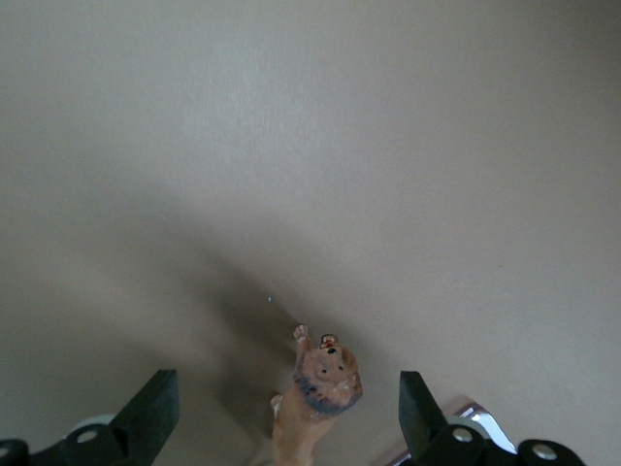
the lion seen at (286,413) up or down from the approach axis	Down.
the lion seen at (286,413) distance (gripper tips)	6.3 cm.
